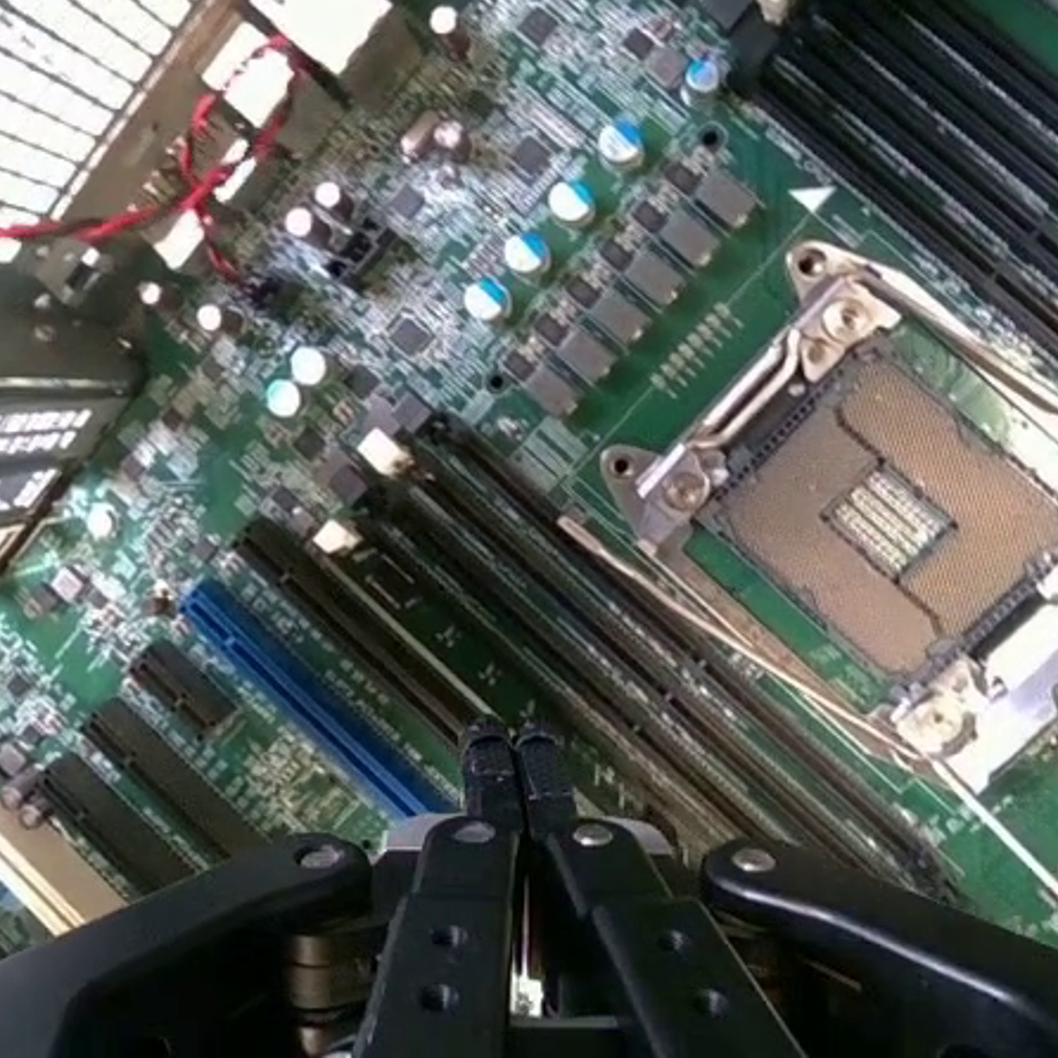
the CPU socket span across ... 58 mm
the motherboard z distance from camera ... 204 mm
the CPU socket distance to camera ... 189 mm
